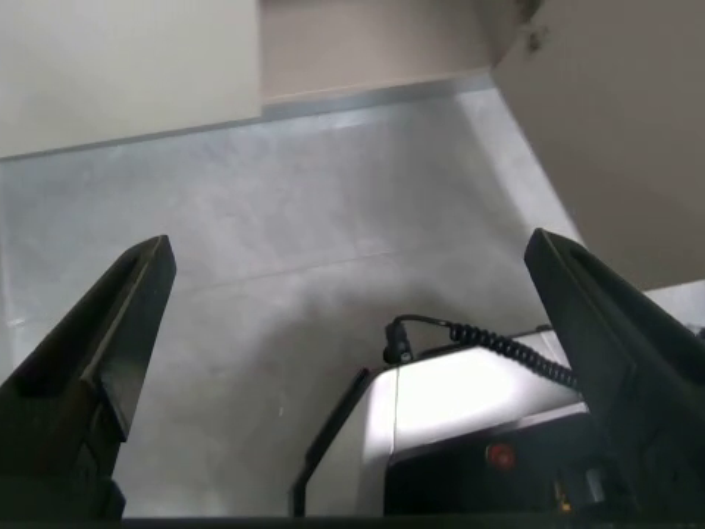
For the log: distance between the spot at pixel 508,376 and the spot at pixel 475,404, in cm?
About 4.9 cm apart.

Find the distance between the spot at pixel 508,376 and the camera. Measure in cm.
I'd estimate 54.0 cm.

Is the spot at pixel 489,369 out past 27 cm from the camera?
Yes.

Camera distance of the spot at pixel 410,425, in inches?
Maybe 20.3 in.

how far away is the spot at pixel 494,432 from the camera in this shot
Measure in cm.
Estimated at 53.0 cm.

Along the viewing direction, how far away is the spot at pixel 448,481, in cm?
Its depth is about 50.9 cm.

